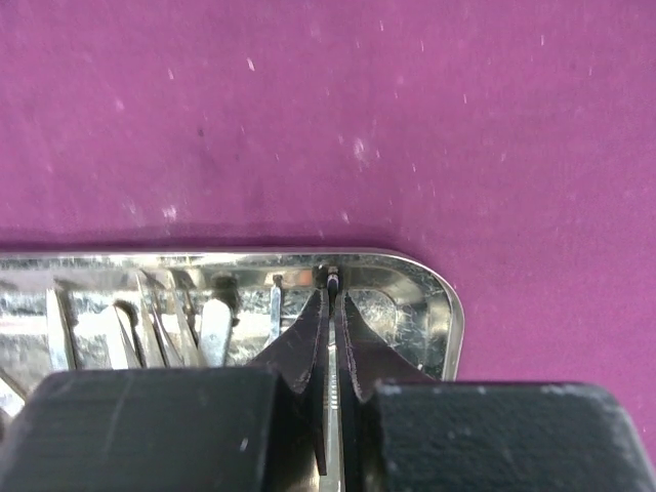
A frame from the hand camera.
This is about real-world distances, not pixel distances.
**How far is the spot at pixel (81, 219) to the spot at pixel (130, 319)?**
roughly 4.1cm

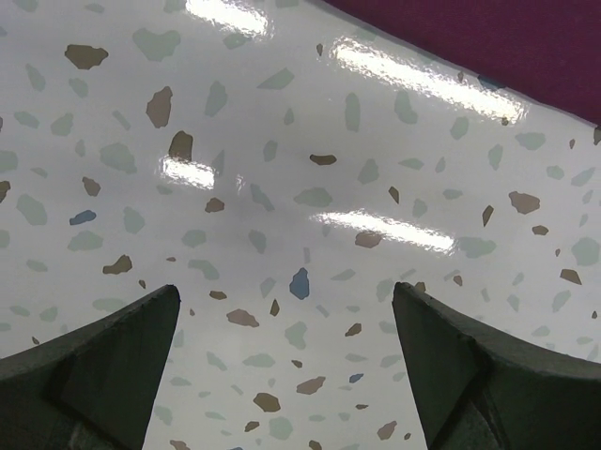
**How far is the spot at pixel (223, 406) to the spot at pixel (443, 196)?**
roughly 20.6cm

